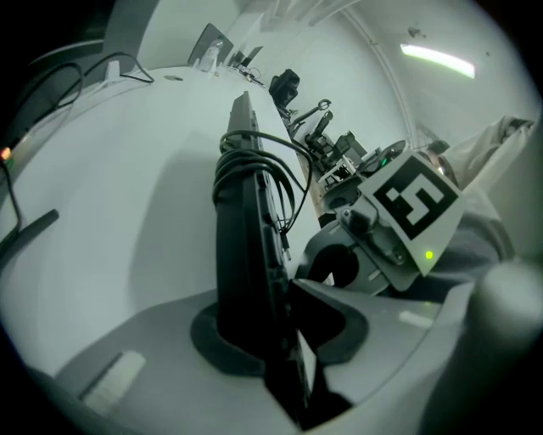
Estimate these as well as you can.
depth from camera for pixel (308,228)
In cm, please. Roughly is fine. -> Close to 24 cm.
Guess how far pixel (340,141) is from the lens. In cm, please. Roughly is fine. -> It's 209 cm away.
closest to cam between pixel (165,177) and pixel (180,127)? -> That's pixel (165,177).
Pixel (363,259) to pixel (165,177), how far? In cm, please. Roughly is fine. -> Around 23 cm, point to point.
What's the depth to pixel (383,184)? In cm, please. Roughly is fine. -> The depth is 9 cm.
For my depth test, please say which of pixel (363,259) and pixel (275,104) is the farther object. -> Pixel (275,104) is further away.
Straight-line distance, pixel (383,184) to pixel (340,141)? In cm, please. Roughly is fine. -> Straight line: 272 cm.
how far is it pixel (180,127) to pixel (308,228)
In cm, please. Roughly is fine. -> Looks like 30 cm.
